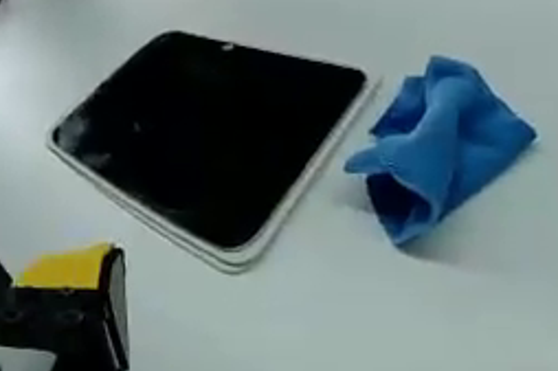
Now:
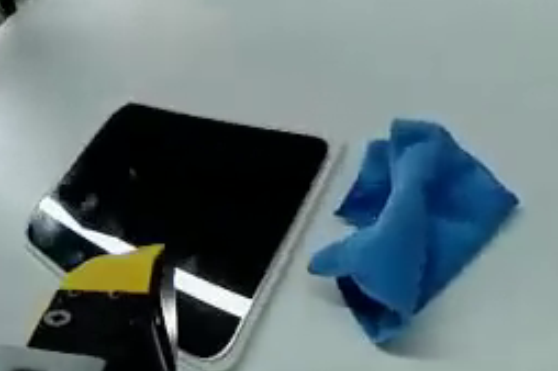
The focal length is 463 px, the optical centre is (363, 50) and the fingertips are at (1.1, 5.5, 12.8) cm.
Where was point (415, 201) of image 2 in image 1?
[450, 118]
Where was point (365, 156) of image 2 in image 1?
[402, 86]
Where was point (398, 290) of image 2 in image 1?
[432, 186]
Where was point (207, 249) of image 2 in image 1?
[237, 159]
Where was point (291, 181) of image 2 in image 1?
[327, 106]
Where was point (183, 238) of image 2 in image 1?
[213, 149]
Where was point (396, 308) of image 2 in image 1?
[429, 201]
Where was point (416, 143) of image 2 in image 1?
[450, 77]
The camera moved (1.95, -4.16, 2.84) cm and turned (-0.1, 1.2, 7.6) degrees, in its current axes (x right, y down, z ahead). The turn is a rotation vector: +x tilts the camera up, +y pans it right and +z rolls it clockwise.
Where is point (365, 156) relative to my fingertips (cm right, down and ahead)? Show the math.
In image 1: (402, 86)
Lens distortion: small
Without the rotation = (402, 86) rotated by (0.1, -1.2, -7.6) degrees = (397, 80)
Parallax in y = 80 - 156 = -76 px
Pixels from centre = 80 - 50 = 30 px
Depth = (focal length * move down - pixels from centre * move ahead) / parallax = (463 * (-4.16) - 30 * 2.84) / (-76) = (-1926.08 - 85.2) / (-76) = -2011.28 / (-76) = 26.5 cm
Right of the camera = (x - centre x) * depth / focal length = (365 - 363) * 26.5 / 463 = 0.1 cm
Down from the camera = (y - centre y) * depth / focal length = (156 - 50) * 26.5 / 463 = 6.1 cm
Offset = (right, down, depth) - fingertips = (0.1, 6.1, 26.5) - (1.1, 5.5, 12.8) = (-1.0, 0.6, 13.7) cm
If I closed now, would that point be between the fingertips? no
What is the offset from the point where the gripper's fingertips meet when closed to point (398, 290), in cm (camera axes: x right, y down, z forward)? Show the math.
In image 1: (432, 186)
Lens distortion: too large to triangulate
Estimated depth: about 17.0 cm
Right of the camera: about 1.4 cm
Down from the camera: about 9.8 cm
Offset = (right, down, depth) - fingertips = (1.4, 9.8, 17.0) - (1.1, 5.5, 12.8) = (0.3, 4.3, 4.2) cm
If I closed now, would that point be between the fingertips? no
